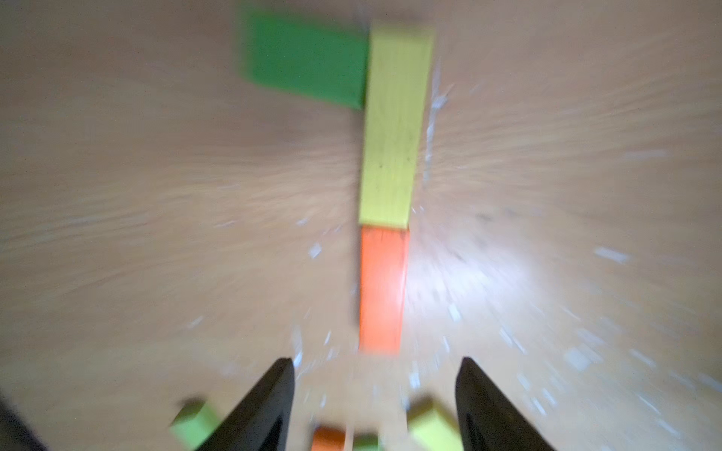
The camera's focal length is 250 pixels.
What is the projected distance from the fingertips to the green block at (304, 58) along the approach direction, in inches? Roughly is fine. Estimated 4 inches.
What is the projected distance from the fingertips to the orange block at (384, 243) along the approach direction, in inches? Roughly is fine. Estimated 3 inches.
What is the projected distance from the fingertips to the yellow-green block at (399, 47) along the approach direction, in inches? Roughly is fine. Estimated 4 inches.
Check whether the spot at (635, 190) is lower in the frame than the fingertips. No.
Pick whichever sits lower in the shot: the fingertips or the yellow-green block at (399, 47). In the shot, the fingertips appear lower than the yellow-green block at (399, 47).
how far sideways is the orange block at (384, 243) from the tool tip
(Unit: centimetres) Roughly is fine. 1 centimetre to the right, approximately.
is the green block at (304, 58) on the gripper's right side No.
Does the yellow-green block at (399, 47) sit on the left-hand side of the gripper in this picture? No.
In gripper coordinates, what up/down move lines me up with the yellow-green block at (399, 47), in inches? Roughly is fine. Go 4 inches up.
